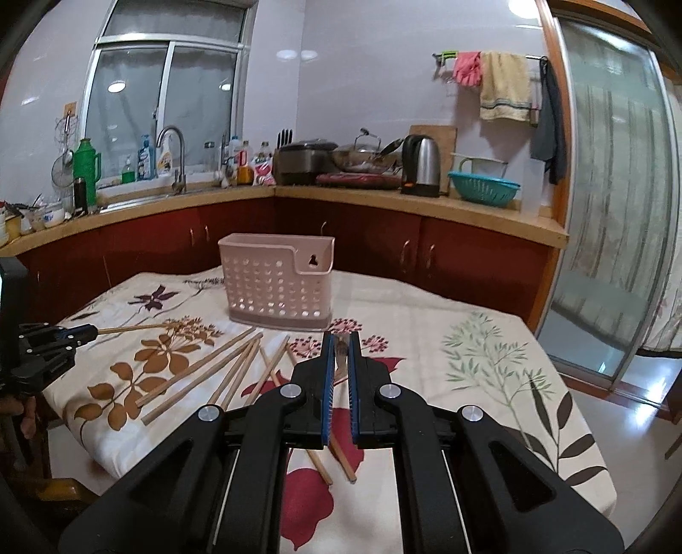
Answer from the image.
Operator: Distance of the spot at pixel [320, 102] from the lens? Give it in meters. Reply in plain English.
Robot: Looking through the camera, the spot at pixel [320, 102] is about 1.514 m away.
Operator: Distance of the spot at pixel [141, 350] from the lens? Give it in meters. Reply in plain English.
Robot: Looking through the camera, the spot at pixel [141, 350] is about 0.329 m away.
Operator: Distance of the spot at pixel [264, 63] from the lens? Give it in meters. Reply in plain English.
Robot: Looking through the camera, the spot at pixel [264, 63] is about 1.336 m away.
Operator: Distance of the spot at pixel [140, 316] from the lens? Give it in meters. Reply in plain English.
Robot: Looking through the camera, the spot at pixel [140, 316] is about 0.416 m away.
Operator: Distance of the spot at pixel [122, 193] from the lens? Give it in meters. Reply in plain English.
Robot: Looking through the camera, the spot at pixel [122, 193] is about 0.986 m away.
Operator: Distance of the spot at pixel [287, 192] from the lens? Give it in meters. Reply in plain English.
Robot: Looking through the camera, the spot at pixel [287, 192] is about 1.082 m away.
